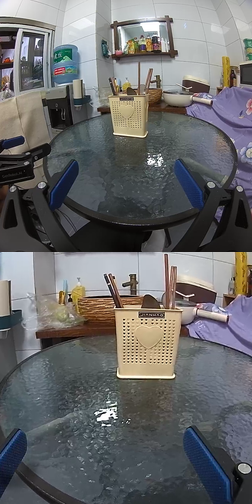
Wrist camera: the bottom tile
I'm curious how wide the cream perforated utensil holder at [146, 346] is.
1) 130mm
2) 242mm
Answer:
1
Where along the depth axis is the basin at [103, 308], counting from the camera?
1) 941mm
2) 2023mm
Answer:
1
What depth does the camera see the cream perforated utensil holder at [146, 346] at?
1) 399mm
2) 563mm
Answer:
1
